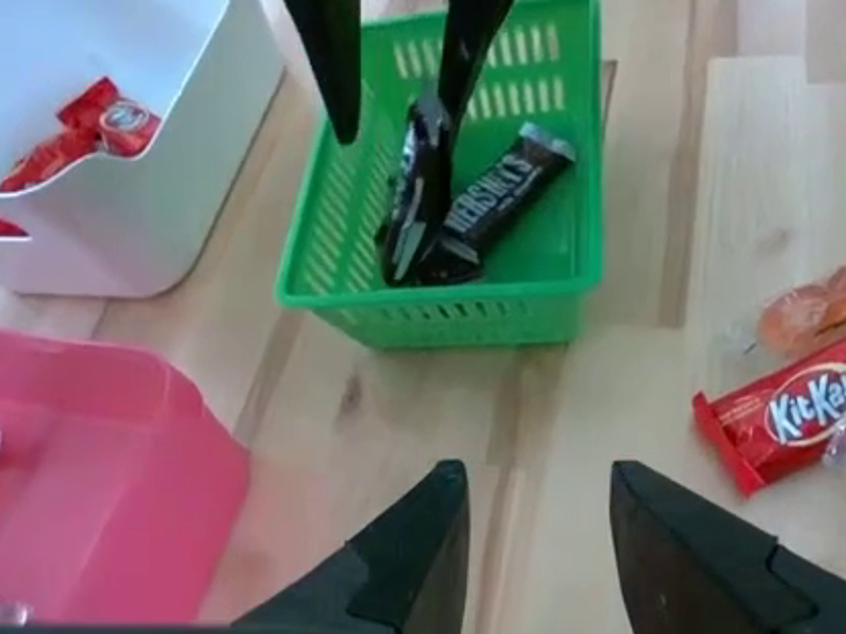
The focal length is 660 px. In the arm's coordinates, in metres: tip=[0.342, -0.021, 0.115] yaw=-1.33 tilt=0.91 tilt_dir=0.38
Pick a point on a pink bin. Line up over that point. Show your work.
Pink bin: at (7, 490)
Where the gripper would land: (581, 625)
Offset right in the picture ≈ -0.241 m
Offset up in the picture ≈ 0.062 m
Picture right, in the arm's axes = (cos(yaw), sin(yaw)) = (cos(-1.33), sin(-1.33)) = (0.238, -0.971)
Picture up, in the arm's axes = (-sin(yaw), cos(yaw)) = (0.971, 0.238)
Move = offset right · picture right + offset up · picture up = -0.241 · (0.238, -0.971) + 0.062 · (0.971, 0.238) = (0.003, 0.249) m
Goal = tip + move = (0.342, -0.021) + (0.003, 0.249) = (0.345, 0.228) m
Distance to move = √(0.003² + 0.249²) = 0.249 m
Lined up already (within 0.02 m)? 0.249 ≥ 0.02, so no
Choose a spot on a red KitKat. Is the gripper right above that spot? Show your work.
Red KitKat: at (818, 400)
Where the gripper would land: (581, 625)
Offset right in the picture ≈ 0.084 m
Offset up in the picture ≈ 0.064 m
Picture right, in the arm's axes = (cos(yaw), sin(yaw)) = (cos(-1.33), sin(-1.33)) = (0.238, -0.971)
Picture up, in the arm's axes = (-sin(yaw), cos(yaw)) = (0.971, 0.238)
Move = offset right · picture right + offset up · picture up = 0.084 · (0.238, -0.971) + 0.064 · (0.971, 0.238) = (0.082, -0.066) m
Goal = tip + move = (0.342, -0.021) + (0.082, -0.066) = (0.424, -0.087) m
Distance to move = √(0.082² + (-0.066)²) = 0.105 m
Lined up (within 0.02 m)? 0.105 ≥ 0.02, so no
